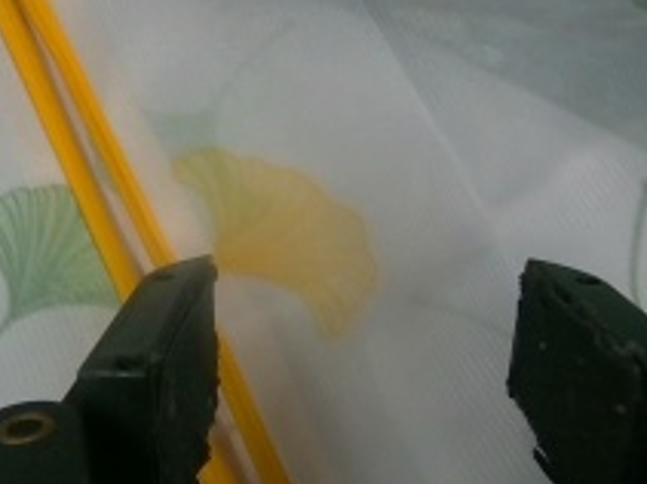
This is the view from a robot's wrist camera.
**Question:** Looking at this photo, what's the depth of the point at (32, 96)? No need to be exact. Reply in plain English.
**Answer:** Maybe 17 cm.

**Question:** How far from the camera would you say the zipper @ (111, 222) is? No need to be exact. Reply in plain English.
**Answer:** Looks like 15 cm.

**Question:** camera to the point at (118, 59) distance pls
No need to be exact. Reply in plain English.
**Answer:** 17 cm, roughly.

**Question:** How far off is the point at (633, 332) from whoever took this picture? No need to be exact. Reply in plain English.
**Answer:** Depth: 8 cm.

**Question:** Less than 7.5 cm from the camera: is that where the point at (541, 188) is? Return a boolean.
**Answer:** False

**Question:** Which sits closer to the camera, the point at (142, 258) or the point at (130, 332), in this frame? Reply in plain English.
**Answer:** Looks like the point at (130, 332).

